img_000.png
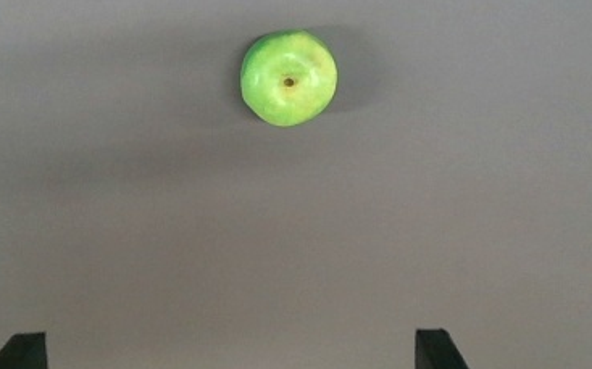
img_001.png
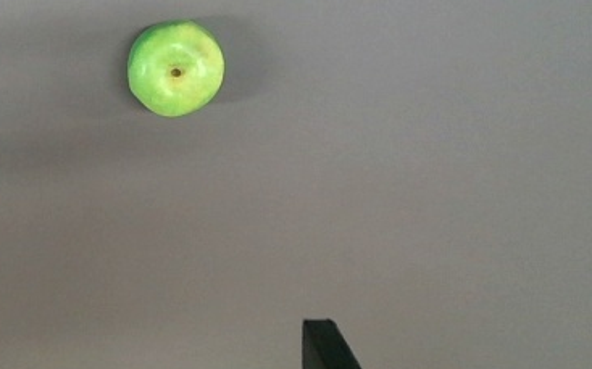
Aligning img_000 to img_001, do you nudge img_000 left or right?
left
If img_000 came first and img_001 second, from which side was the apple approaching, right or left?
right
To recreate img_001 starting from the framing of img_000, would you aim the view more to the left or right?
right
